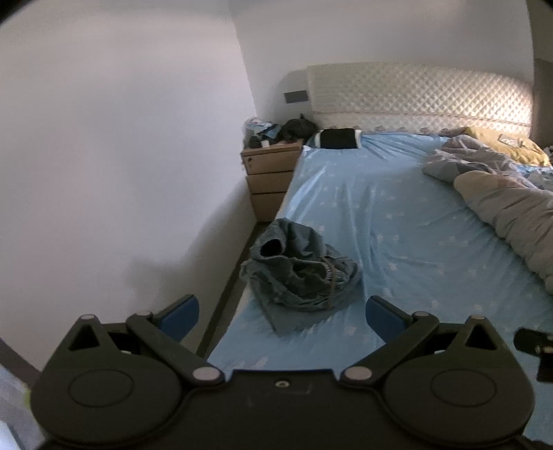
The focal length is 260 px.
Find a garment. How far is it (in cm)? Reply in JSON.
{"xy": [298, 277], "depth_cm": 60.8}
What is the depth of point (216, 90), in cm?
126.6
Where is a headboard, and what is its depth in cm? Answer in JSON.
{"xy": [371, 97], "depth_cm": 140.9}
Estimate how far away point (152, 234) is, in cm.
91.0
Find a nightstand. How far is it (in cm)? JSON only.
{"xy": [269, 168], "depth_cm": 158.8}
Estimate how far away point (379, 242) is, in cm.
77.8
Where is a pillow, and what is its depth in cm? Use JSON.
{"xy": [333, 138], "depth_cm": 143.5}
